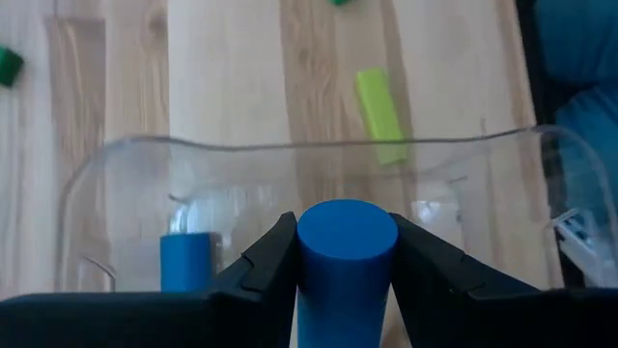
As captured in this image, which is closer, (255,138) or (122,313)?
(122,313)

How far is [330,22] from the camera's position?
0.862 feet

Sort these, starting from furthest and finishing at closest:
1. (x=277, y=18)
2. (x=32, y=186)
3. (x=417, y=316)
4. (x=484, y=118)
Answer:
(x=484, y=118) → (x=277, y=18) → (x=32, y=186) → (x=417, y=316)

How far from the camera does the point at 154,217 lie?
0.710 ft

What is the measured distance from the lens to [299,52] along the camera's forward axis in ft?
0.83

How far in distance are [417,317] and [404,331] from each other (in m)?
0.18

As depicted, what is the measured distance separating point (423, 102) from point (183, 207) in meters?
0.21

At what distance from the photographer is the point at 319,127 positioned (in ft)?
0.81

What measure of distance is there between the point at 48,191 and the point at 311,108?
0.628 ft

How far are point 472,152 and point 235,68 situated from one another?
211 millimetres

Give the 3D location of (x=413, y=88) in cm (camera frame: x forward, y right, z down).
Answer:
(26.9, 8.8, -7.6)

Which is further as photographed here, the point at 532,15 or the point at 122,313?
the point at 532,15

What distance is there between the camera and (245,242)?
8.86 inches

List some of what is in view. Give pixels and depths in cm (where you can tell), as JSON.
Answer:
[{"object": "clear bin", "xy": [289, 150]}, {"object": "blue block", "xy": [185, 261], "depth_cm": 18.8}, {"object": "blue cylinder", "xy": [345, 253], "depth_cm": 8.2}]

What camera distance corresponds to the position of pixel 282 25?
0.25 meters

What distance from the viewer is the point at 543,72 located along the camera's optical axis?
296mm

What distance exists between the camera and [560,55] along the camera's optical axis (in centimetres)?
67.5

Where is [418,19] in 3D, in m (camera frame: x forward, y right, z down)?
(0.279, 0.096, -0.141)
